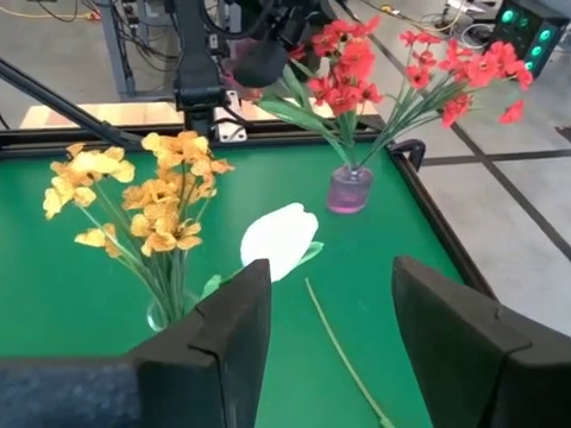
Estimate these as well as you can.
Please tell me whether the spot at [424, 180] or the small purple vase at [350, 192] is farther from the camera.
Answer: the spot at [424, 180]
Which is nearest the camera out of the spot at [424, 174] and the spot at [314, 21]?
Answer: the spot at [314, 21]
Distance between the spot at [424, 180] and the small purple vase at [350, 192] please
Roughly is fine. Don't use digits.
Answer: one hundred fifty-seven centimetres
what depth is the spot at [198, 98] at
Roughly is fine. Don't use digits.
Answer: sixty-four centimetres
